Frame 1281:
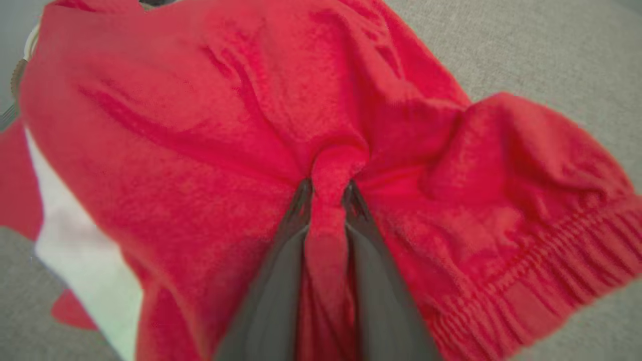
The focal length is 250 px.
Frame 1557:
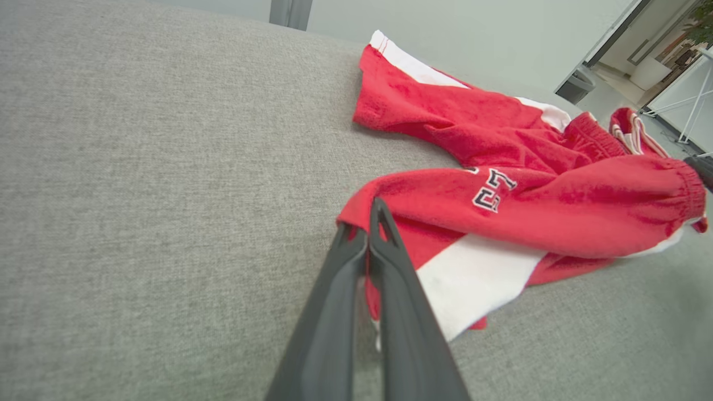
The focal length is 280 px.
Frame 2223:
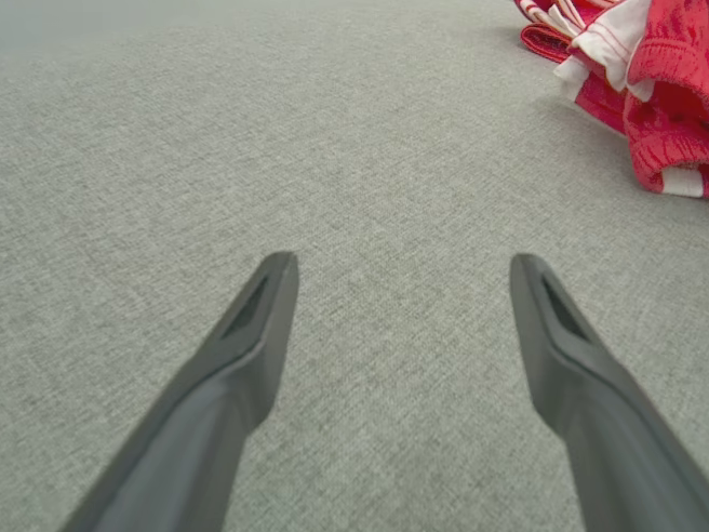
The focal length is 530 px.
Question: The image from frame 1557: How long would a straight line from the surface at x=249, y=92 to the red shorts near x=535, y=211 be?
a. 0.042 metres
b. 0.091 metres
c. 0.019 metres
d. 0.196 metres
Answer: d

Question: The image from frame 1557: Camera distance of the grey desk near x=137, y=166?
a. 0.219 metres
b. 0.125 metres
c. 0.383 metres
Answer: b

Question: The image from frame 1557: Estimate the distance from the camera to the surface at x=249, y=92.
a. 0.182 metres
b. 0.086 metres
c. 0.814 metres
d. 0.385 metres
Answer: a

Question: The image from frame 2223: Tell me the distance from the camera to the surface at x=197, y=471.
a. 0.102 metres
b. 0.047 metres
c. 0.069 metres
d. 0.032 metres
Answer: c

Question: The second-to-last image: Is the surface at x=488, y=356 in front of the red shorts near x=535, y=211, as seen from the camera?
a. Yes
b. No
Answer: a

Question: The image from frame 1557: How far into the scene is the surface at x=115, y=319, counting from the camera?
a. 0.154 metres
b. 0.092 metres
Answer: b

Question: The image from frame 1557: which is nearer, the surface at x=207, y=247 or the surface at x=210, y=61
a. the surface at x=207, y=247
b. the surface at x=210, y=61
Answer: a

